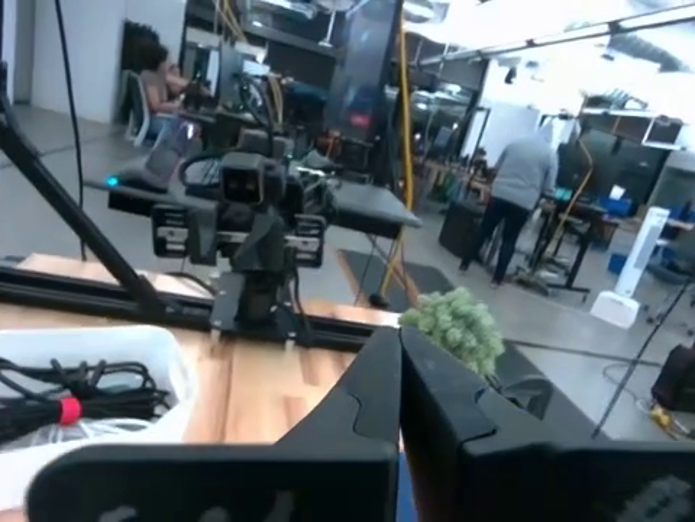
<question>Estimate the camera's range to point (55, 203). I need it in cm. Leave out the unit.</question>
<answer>57.9</answer>
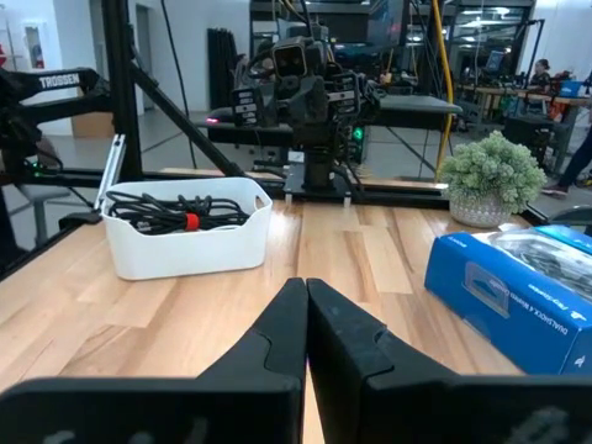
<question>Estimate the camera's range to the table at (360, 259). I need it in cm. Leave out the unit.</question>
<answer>53.4</answer>
